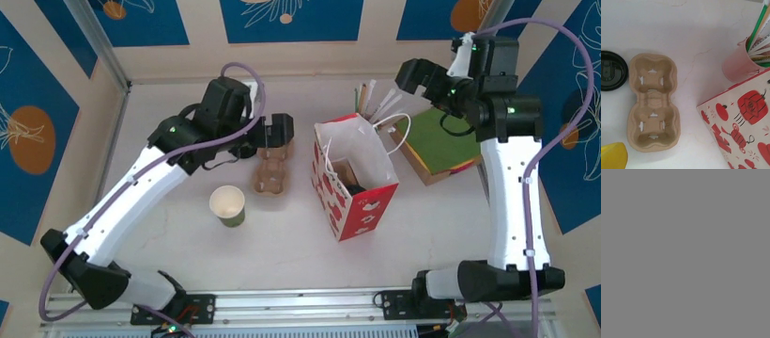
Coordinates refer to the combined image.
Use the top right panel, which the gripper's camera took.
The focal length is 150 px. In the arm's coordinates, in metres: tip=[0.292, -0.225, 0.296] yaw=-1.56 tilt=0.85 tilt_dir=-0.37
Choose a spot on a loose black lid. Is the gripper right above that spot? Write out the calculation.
Loose black lid: at (604, 70)
Spot straight below the gripper: (656, 146)
Gap right in the picture ≈ -0.122 m
Gap up in the picture ≈ 0.160 m
Picture right, in the arm's axes = (cos(yaw), sin(yaw)) = (cos(-1.56), sin(-1.56)) = (0.011, -1.000)
Picture up, in the arm's axes = (-sin(yaw), cos(yaw)) = (1.000, 0.011)
Move = gap right × picture right + gap up × picture up = -0.122 × (0.011, -1.000) + 0.160 × (1.000, 0.011) = (0.159, 0.124) m
New position = tip + move = (0.292, -0.225) + (0.159, 0.124) = (0.451, -0.101) m
Distance to move = √(0.159² + 0.124²) = 0.202 m
Lined up (within 0.02 m)? 0.202 ≥ 0.02, so no
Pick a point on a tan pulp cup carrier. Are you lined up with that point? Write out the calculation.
Tan pulp cup carrier: at (654, 102)
Spot straight below the gripper: (656, 146)
Gap right in the picture ≈ -0.012 m
Gap up in the picture ≈ 0.087 m
Picture right, in the arm's axes = (cos(yaw), sin(yaw)) = (cos(-1.56), sin(-1.56)) = (0.011, -1.000)
Picture up, in the arm's axes = (-sin(yaw), cos(yaw)) = (1.000, 0.011)
Move = gap right × picture right + gap up × picture up = -0.012 × (0.011, -1.000) + 0.087 × (1.000, 0.011) = (0.087, 0.013) m
New position = tip + move = (0.292, -0.225) + (0.087, 0.013) = (0.379, -0.212) m
Distance to move = √(0.087² + 0.013²) = 0.088 m
Lined up (within 0.02 m)? 0.088 ≥ 0.02, so no
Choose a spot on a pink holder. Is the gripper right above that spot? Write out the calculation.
Pink holder: at (739, 64)
Spot straight below the gripper: (656, 146)
Gap right in the picture ≈ 0.188 m
Gap up in the picture ≈ 0.201 m
Picture right, in the arm's axes = (cos(yaw), sin(yaw)) = (cos(-1.56), sin(-1.56)) = (0.011, -1.000)
Picture up, in the arm's axes = (-sin(yaw), cos(yaw)) = (1.000, 0.011)
Move = gap right × picture right + gap up × picture up = 0.188 × (0.011, -1.000) + 0.201 × (1.000, 0.011) = (0.203, -0.186) m
New position = tip + move = (0.292, -0.225) + (0.203, -0.186) = (0.495, -0.411) m
Distance to move = √(0.203² + (-0.186)²) = 0.275 m
Lined up (within 0.02 m)? 0.275 ≥ 0.02, so no
